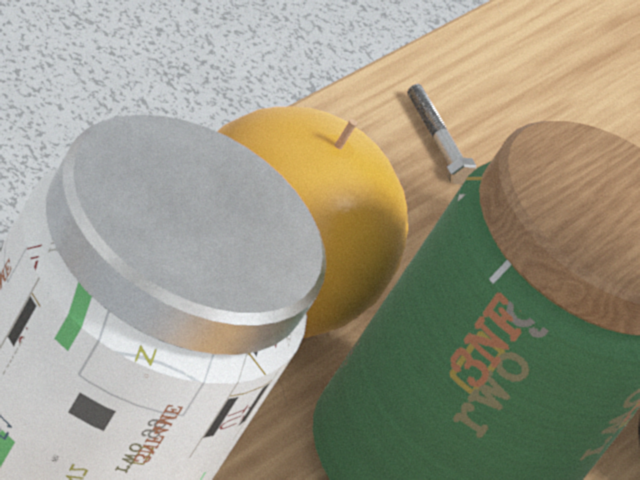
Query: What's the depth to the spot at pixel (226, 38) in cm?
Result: 232.7
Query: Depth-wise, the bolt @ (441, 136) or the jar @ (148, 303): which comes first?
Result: jar
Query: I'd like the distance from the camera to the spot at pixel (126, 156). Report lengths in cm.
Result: 68.7
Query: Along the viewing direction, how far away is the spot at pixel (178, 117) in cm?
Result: 222.0
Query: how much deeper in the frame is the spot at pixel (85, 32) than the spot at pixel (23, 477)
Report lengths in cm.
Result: 154.8
